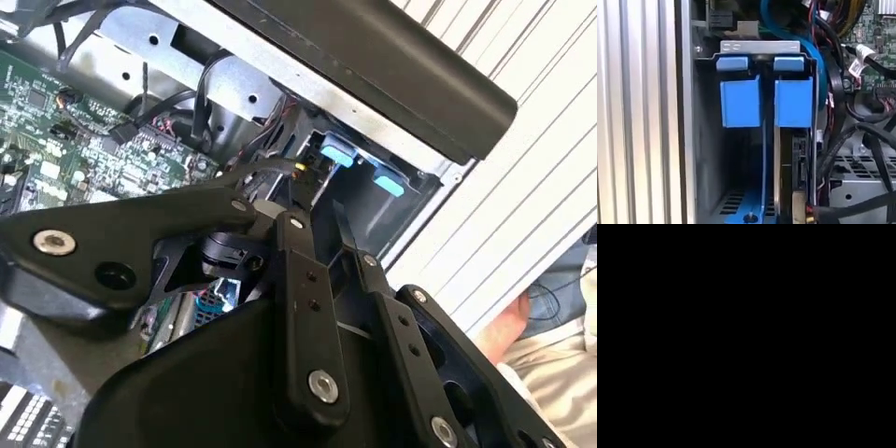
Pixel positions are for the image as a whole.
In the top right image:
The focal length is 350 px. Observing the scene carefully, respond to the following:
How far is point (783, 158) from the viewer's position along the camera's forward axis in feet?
0.657

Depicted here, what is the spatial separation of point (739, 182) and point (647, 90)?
0.137 metres

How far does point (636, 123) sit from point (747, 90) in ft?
0.702

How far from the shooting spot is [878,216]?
243 mm

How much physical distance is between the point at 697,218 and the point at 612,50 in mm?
237

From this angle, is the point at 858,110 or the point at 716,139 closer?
the point at 716,139

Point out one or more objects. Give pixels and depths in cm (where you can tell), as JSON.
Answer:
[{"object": "disk", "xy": [794, 162], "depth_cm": 19.9}, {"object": "black wire plug", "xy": [824, 220]}]

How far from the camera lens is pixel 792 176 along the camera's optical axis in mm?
200

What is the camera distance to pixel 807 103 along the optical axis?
190 millimetres

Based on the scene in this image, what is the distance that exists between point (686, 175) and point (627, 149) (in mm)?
208

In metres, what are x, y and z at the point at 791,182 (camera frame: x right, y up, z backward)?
(0.027, -0.041, -0.200)

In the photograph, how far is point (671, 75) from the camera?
363mm

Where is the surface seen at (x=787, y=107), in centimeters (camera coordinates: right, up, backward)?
(2.3, 0.2, -19.1)

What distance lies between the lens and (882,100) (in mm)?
308

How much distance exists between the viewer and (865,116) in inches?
12.25

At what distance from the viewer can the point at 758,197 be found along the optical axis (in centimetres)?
27.5

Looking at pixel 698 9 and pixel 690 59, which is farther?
pixel 698 9

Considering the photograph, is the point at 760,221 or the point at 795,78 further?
the point at 760,221
